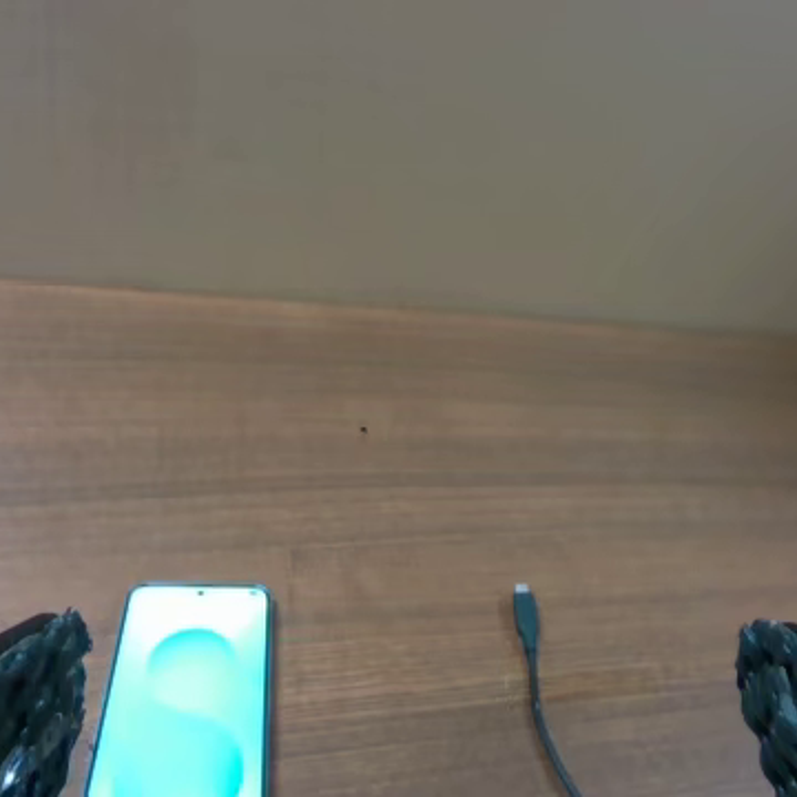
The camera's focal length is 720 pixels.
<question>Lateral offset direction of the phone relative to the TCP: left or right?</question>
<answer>left</answer>
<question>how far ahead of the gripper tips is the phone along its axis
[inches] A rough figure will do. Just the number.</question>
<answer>5</answer>
